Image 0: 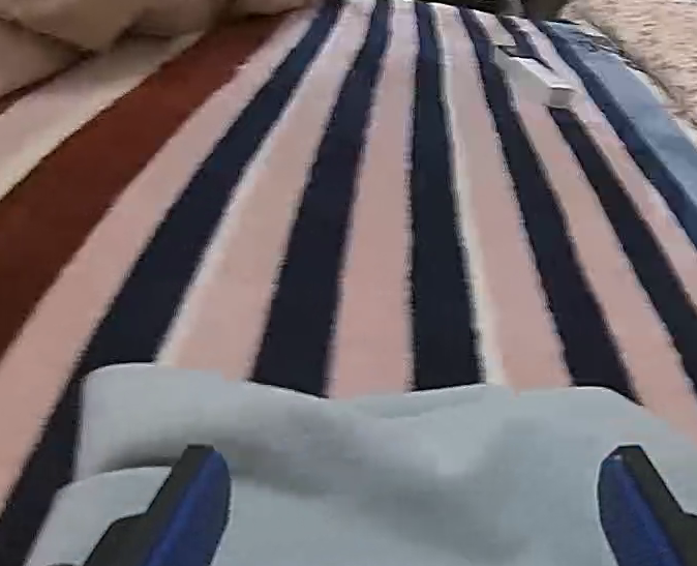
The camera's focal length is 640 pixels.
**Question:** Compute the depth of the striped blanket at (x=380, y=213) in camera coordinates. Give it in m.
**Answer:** about 0.38 m

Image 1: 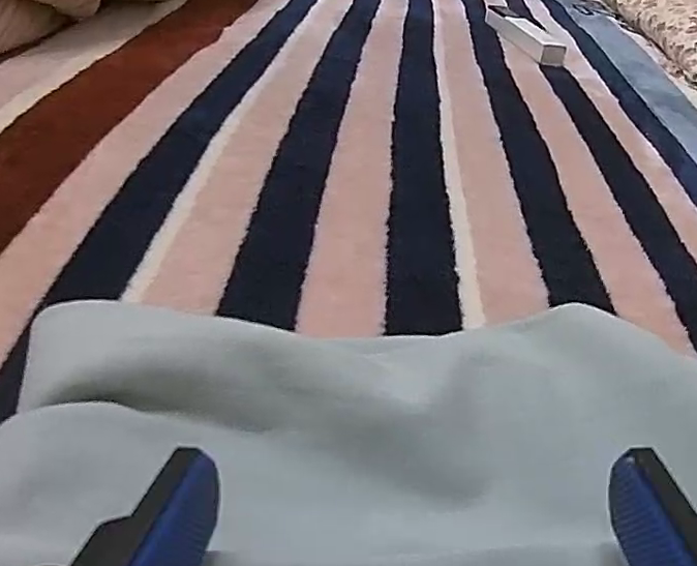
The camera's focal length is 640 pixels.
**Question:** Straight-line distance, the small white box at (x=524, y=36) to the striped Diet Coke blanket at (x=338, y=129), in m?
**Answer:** about 0.34 m

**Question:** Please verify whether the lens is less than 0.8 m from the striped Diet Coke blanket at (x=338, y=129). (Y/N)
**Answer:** Y

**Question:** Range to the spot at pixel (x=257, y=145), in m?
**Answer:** about 0.36 m

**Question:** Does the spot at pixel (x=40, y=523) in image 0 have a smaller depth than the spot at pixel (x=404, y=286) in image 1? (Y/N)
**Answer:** Y

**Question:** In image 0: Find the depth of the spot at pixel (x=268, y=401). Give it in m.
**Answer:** about 0.17 m

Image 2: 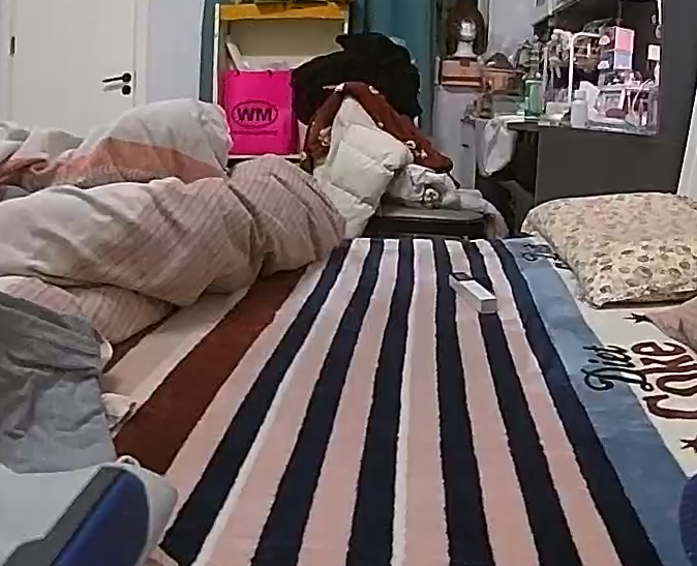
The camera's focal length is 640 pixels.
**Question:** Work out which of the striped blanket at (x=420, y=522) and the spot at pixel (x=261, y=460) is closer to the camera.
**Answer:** the striped blanket at (x=420, y=522)

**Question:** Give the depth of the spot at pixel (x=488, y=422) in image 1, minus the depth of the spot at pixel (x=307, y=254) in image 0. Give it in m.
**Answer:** -0.15 m

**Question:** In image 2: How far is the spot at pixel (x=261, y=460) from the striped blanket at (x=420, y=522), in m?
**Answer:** about 0.16 m

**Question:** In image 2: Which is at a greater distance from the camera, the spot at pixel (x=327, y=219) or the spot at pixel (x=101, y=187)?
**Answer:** the spot at pixel (x=327, y=219)

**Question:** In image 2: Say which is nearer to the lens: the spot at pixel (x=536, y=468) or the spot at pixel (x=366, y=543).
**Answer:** the spot at pixel (x=366, y=543)

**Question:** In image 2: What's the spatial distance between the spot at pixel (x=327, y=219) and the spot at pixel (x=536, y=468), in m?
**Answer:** about 0.78 m

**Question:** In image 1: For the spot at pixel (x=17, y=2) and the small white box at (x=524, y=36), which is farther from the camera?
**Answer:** the small white box at (x=524, y=36)

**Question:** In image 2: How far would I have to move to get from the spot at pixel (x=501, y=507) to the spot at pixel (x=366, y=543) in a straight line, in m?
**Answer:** about 0.12 m

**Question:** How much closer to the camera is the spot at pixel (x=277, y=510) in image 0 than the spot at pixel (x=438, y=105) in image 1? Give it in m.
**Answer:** 0.30 m

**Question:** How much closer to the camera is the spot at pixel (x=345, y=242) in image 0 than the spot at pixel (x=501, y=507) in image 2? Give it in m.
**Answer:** 0.13 m

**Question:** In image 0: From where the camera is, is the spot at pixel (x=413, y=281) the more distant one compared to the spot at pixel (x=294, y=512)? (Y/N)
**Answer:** Y

